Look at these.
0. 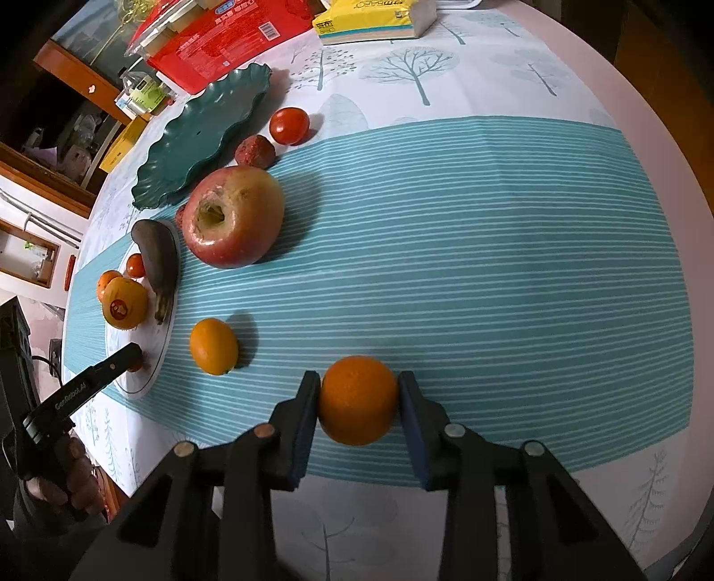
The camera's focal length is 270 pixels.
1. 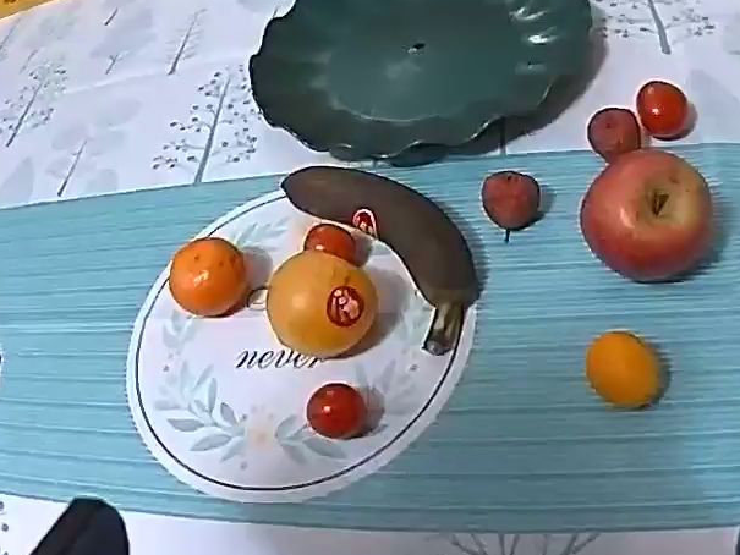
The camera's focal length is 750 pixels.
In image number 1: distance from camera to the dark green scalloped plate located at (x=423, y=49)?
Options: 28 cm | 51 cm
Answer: 51 cm
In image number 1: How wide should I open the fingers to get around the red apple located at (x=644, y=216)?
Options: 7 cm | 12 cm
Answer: 7 cm
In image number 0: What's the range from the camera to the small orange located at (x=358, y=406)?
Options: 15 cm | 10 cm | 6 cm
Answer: 10 cm
